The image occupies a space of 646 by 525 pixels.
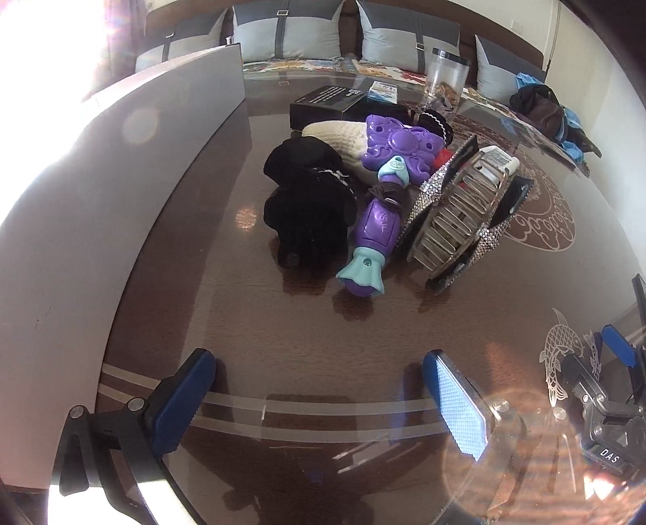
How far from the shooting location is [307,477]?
8.7 cm

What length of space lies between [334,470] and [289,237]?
11.6cm

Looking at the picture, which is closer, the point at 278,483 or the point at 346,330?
the point at 278,483

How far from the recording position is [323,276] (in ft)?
0.467

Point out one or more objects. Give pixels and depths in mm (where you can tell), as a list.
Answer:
- black scrunchie [307, 202]: 119 mm
- grey bin wall [101, 181]
- purple toy [379, 218]: 120 mm

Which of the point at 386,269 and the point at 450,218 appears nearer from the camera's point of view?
the point at 450,218

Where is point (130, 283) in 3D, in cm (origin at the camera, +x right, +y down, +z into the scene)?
(-12.7, 0.2, 13.5)

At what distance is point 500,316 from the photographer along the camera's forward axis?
0.429ft

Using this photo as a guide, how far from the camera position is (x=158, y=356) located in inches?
4.45

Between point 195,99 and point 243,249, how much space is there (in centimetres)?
17.4

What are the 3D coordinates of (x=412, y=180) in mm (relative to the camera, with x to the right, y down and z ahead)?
(58, -60, 134)

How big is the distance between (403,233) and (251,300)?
0.091m

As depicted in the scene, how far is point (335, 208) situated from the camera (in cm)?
12.2

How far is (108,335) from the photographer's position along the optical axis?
0.366 feet

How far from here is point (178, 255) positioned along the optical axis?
0.483 feet

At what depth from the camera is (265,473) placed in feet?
0.287

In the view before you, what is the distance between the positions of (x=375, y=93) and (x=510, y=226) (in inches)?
9.90

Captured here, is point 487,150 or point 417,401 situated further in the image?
point 487,150
